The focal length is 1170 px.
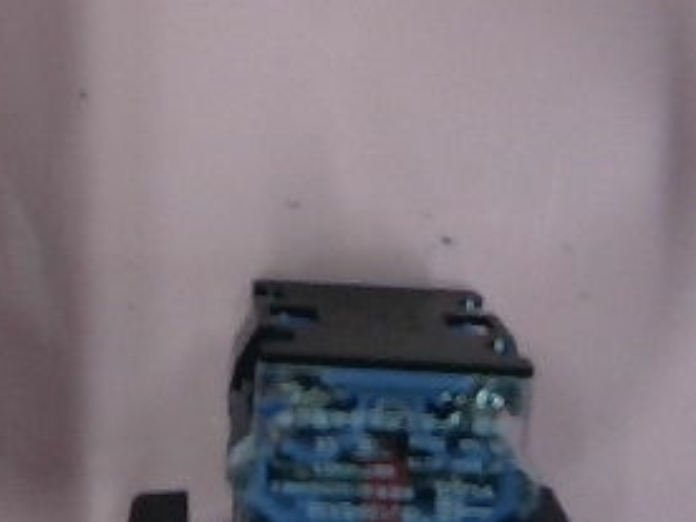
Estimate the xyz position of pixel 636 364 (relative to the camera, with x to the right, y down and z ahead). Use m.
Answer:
(0.041, 0.014, 0.172)

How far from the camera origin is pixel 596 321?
16.9 centimetres

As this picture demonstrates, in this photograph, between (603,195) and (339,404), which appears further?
(603,195)

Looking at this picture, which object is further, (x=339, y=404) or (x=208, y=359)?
(x=208, y=359)

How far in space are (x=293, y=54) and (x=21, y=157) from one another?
3.9 centimetres

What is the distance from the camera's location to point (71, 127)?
6.01 inches

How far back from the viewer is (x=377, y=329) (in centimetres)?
14.6

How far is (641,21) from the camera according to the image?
156 millimetres

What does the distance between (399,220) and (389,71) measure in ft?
0.068

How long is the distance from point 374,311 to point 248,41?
0.127ft

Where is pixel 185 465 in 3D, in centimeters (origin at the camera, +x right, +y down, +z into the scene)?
(-2.3, 2.9, 17.0)

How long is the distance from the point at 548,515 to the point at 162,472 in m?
0.057

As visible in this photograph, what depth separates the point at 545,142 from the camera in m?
0.160

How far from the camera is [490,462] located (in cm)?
13.7

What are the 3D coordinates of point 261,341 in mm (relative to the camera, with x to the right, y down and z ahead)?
(-10, 9, 140)

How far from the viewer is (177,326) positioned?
0.163m

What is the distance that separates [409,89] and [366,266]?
0.083 feet

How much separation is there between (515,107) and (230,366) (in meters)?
0.052

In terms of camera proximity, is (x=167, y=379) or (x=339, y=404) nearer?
(x=339, y=404)

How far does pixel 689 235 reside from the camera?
6.55 inches

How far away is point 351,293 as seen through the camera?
0.522ft
